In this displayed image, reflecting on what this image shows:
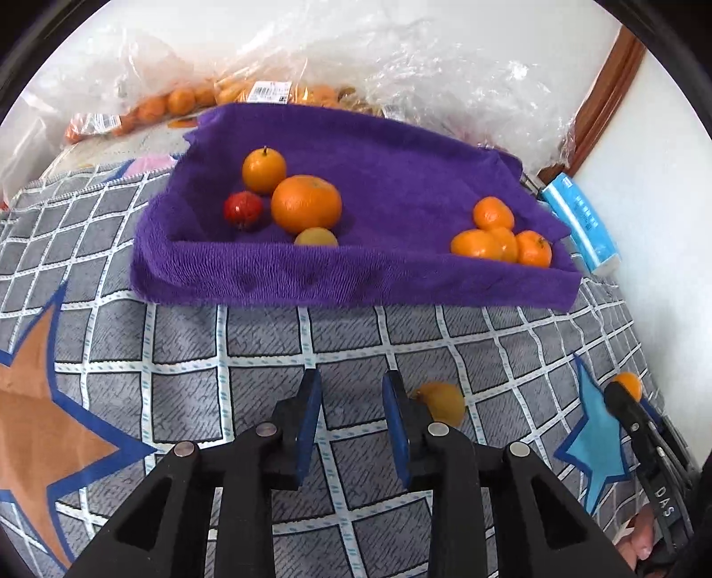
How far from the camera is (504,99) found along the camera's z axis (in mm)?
226

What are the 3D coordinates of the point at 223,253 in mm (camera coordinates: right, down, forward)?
(-53, -23, 103)

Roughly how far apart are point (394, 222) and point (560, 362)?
0.178m

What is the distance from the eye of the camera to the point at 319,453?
0.106 metres

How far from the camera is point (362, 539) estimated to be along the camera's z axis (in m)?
0.084

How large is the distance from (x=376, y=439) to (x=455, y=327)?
0.088 metres

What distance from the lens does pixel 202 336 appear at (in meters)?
0.116

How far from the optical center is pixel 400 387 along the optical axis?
9.9 cm

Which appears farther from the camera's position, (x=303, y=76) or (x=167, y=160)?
(x=303, y=76)

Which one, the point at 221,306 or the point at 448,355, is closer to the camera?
the point at 221,306

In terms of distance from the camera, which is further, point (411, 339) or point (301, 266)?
point (411, 339)

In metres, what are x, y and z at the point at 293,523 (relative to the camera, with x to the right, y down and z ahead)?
(-0.023, 0.086, 0.083)

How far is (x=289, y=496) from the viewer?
90mm

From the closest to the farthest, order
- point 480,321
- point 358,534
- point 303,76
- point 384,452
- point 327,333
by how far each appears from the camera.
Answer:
point 358,534
point 384,452
point 327,333
point 480,321
point 303,76

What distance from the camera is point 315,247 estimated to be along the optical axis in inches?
4.60

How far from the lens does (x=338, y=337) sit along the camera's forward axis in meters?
0.138

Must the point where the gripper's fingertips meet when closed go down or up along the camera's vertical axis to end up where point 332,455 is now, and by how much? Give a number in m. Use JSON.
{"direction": "down", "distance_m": 0.029}

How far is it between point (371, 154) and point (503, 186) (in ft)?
0.537

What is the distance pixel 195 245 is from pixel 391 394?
0.099 meters

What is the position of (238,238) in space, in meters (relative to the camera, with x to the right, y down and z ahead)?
(-0.066, -0.041, 0.147)

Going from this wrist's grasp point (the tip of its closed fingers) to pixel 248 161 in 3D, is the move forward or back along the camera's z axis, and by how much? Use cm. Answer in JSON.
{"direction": "forward", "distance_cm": 2.0}

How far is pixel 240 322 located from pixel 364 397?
0.228 ft

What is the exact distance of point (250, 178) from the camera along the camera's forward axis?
155mm

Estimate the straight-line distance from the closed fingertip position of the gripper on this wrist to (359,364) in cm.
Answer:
0.9

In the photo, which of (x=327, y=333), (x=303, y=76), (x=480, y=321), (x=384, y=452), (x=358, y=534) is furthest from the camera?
(x=303, y=76)

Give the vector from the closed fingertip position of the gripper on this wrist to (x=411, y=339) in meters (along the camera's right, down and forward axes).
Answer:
(0.034, -0.018, 0.021)

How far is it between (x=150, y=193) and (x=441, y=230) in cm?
22.8
